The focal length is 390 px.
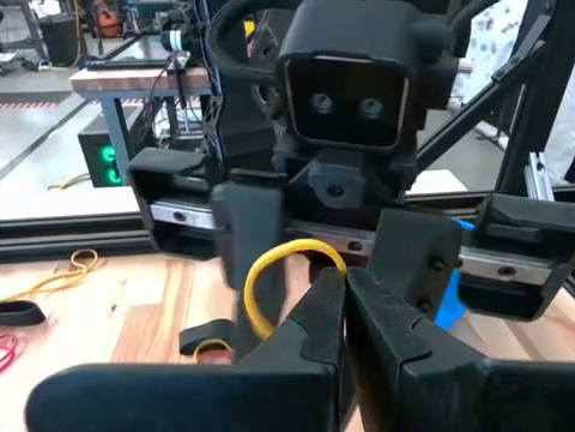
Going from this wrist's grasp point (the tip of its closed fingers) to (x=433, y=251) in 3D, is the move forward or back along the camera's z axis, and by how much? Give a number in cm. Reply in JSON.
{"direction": "forward", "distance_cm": 2.5}

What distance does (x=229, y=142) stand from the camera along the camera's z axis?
45.8 centimetres

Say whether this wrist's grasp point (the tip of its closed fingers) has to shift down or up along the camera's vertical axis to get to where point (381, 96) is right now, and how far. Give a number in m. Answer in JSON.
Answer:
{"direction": "up", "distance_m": 0.059}

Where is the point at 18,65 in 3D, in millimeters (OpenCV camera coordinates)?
(-3424, -1918, 5130)

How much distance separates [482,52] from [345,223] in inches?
142.66

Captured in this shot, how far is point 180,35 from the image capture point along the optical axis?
1203 millimetres

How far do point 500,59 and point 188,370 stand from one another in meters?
3.59

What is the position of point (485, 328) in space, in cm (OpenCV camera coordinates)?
(19.8, 11.2, 37.4)

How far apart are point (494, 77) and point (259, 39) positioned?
0.29m

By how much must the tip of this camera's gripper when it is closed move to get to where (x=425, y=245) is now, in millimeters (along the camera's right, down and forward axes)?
(31, -10, 23)

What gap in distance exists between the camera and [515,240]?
148 mm

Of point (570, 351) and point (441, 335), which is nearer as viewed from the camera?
point (441, 335)

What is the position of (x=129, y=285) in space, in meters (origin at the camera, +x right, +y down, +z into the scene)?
(-0.177, 0.078, 0.446)

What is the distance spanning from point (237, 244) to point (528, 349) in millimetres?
341

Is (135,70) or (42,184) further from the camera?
(42,184)

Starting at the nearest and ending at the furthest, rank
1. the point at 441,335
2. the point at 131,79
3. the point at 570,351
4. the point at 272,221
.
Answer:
1. the point at 441,335
2. the point at 272,221
3. the point at 570,351
4. the point at 131,79

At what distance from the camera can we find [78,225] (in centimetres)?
52.4

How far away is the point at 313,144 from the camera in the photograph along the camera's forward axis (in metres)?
0.15

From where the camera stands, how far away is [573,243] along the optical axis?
134 mm

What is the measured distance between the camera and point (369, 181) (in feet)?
0.49

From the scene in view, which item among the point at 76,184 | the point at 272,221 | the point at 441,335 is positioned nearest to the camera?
the point at 441,335

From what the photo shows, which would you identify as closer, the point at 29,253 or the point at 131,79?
the point at 29,253

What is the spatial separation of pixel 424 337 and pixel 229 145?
1.371 ft

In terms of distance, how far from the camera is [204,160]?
172 mm

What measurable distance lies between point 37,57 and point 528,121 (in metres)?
5.82

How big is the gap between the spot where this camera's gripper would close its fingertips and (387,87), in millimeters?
65

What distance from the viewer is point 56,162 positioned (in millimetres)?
2815
